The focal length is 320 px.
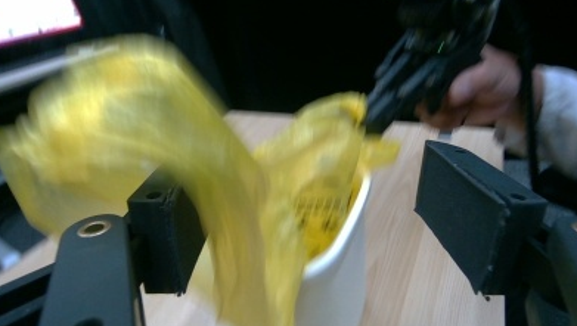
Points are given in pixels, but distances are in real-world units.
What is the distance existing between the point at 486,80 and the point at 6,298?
31.5 centimetres

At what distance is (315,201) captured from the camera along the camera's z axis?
238 millimetres

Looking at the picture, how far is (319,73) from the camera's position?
1335 millimetres

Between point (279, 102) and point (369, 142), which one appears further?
point (279, 102)

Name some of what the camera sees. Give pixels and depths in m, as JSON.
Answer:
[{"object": "blurred bag", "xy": [148, 120], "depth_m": 0.081}, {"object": "bin", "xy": [334, 275], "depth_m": 0.199}]

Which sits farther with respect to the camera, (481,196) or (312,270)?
(312,270)

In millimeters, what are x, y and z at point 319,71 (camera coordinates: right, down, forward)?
(129, -382, 1329)

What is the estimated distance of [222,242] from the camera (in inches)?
3.82

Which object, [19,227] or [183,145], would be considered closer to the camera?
[183,145]

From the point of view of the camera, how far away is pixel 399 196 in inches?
17.52

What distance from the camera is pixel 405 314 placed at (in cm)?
30.5

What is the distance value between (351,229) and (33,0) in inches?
82.24

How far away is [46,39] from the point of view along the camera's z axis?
65.21 inches

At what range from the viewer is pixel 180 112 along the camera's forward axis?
0.081 m

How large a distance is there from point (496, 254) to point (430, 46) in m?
0.248

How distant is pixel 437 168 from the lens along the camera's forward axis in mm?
91

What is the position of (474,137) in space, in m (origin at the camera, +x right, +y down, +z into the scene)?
(0.312, -0.042, 0.530)

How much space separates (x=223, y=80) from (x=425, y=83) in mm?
1474
